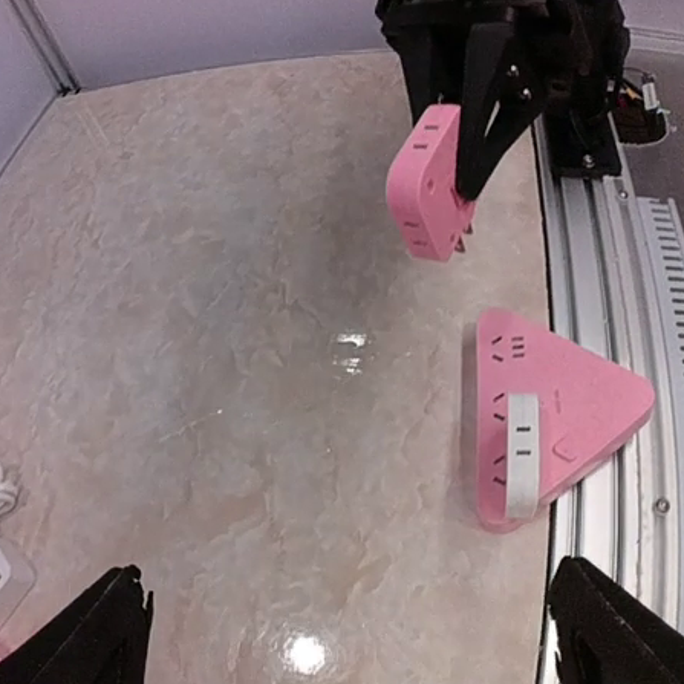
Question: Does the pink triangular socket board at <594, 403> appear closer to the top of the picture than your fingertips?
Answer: Yes.

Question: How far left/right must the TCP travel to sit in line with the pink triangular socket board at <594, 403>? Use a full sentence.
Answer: The lateral move that lines the hand up with the pink triangular socket board at <594, 403> is 6.1 in to the right.

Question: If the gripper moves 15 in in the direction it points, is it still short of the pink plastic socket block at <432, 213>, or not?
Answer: no

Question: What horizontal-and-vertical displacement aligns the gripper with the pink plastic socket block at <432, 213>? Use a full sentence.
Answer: Aligning the claw with the pink plastic socket block at <432, 213> in the gripper frame takes 1.5 in to the right and 1.3 in up.

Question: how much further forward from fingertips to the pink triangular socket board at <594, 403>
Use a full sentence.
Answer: Moving straight along its axis, the tool tip reaches the level of the pink triangular socket board at <594, 403> after 7.5 in.

